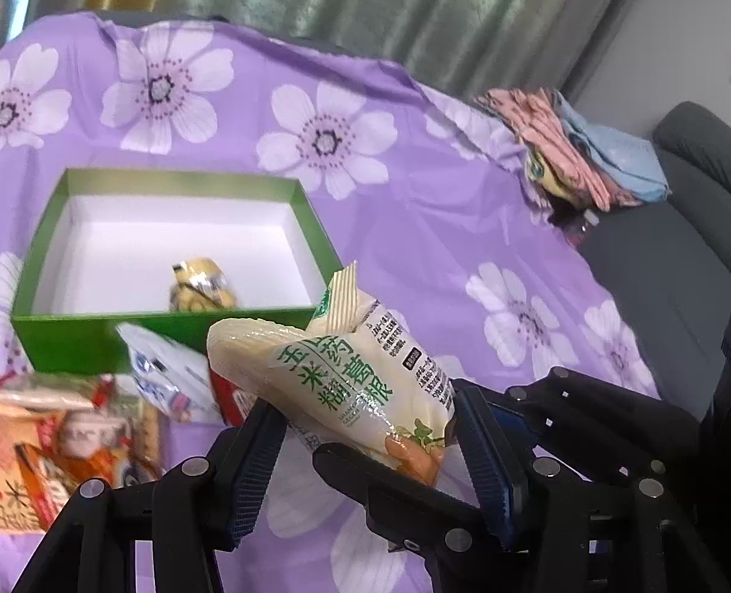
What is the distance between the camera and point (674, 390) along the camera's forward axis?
571 millimetres

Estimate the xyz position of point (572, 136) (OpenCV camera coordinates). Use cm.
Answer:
(46.6, -36.3, 70.0)

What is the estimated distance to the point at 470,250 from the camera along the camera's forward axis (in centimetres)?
61.3

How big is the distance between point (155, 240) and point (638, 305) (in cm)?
86.8

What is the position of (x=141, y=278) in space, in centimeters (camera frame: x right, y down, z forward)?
(-21.7, -1.7, 31.6)

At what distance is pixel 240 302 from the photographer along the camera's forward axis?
34.9cm

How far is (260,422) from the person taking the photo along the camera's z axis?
9.6cm

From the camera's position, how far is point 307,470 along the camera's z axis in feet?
0.83

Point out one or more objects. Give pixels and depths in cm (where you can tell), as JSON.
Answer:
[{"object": "green box", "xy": [72, 335], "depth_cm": 19.5}, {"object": "small yellow wrapped snack", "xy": [202, 286], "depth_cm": 28.8}, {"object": "grey sofa", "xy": [709, 247]}]

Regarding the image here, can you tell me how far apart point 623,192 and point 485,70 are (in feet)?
2.28

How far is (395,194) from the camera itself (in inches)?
24.82

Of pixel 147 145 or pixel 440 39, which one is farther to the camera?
pixel 440 39

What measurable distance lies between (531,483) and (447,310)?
1.301ft

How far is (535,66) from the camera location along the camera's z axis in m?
1.10

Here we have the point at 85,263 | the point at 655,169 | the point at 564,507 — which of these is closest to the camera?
the point at 564,507

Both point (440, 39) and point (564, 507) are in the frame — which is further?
point (440, 39)

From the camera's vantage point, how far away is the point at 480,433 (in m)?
0.09

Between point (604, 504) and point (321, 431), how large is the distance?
7.8 centimetres
